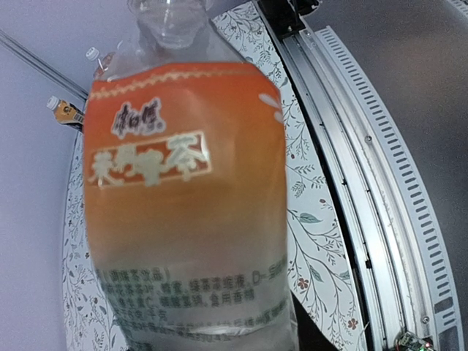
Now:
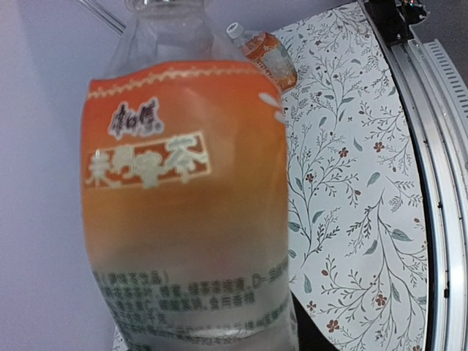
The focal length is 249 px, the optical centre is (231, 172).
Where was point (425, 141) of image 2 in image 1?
[321, 124]
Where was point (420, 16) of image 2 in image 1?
[313, 6]
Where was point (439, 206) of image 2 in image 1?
[344, 183]
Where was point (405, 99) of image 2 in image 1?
[298, 87]
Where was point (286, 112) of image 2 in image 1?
hidden
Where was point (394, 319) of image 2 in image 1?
[321, 298]
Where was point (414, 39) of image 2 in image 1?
[306, 28]
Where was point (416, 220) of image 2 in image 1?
[322, 201]
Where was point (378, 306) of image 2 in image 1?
[301, 289]
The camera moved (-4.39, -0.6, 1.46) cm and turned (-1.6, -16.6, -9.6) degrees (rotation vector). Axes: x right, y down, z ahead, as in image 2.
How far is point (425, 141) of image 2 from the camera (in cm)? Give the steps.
In image 1: (321, 124)
Lens distortion: too large to triangulate
Estimated depth ≈ 30.9 cm
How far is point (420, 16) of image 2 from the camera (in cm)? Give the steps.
In image 1: (313, 6)
Lens distortion: too large to triangulate
Estimated depth ≈ 38.0 cm
